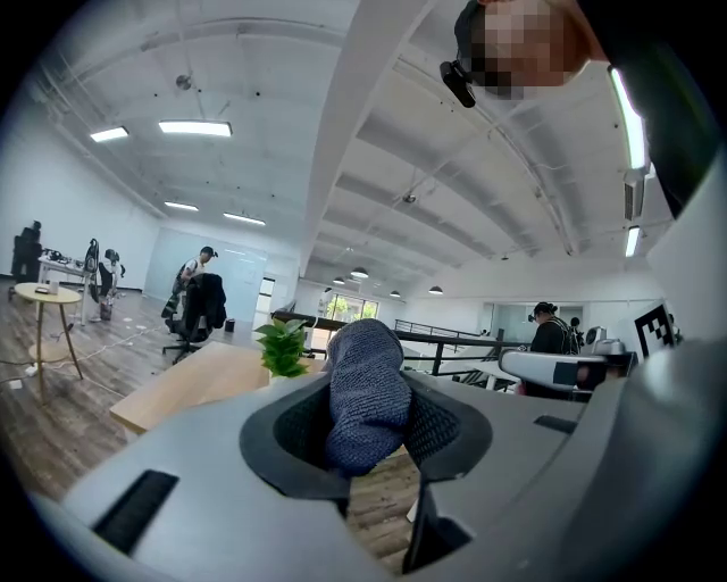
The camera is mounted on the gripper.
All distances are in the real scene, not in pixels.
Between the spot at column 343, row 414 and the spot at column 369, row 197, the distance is 3.9m.
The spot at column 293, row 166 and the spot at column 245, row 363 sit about 3.6m from each other.
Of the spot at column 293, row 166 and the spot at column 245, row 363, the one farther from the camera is the spot at column 293, row 166.
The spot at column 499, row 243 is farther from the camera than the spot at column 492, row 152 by 2.4m.
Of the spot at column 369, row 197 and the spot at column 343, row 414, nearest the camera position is the spot at column 343, row 414.
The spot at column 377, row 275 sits 6.3m from the camera.
